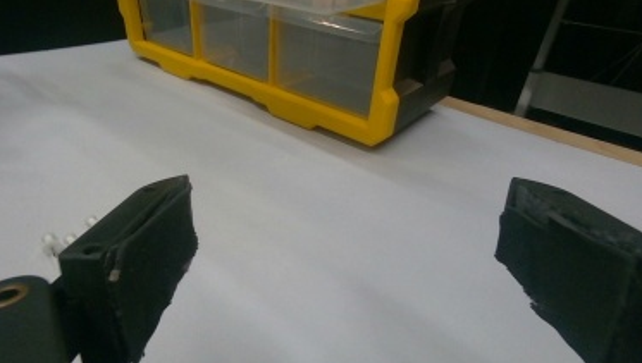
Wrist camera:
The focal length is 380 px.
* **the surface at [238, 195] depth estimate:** 0.26 meters
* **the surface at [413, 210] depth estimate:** 0.26 meters
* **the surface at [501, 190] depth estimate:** 0.30 meters
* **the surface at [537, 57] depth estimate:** 1.50 meters
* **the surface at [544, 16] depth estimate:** 1.47 meters
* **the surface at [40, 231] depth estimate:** 0.22 meters
